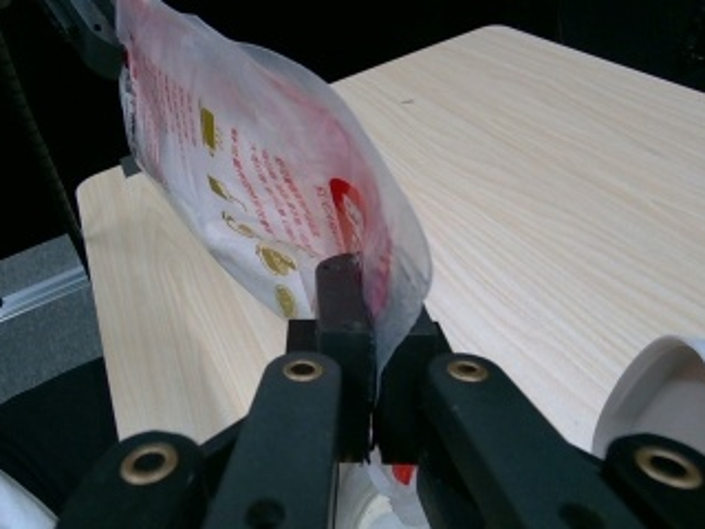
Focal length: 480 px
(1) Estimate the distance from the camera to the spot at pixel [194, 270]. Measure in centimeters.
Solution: The z-distance from the camera to the spot at pixel [194, 270] is 39.8 cm.
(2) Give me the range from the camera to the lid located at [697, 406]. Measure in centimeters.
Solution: The lid located at [697, 406] sits 11.4 cm from the camera.
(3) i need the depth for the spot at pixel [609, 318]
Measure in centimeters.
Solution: Along the camera's viewing axis, the spot at pixel [609, 318] is 32.1 cm out.
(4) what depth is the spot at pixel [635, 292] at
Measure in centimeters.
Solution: The distance from the camera to the spot at pixel [635, 292] is 33.3 cm.
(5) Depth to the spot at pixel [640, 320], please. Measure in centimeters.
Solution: The distance between the lens and the spot at pixel [640, 320] is 31.7 cm.
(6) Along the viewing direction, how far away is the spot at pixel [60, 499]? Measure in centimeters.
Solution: Measured from the camera, the spot at pixel [60, 499] is 34.3 cm away.
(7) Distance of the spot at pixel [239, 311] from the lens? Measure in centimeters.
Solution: The depth of the spot at pixel [239, 311] is 36.0 cm.
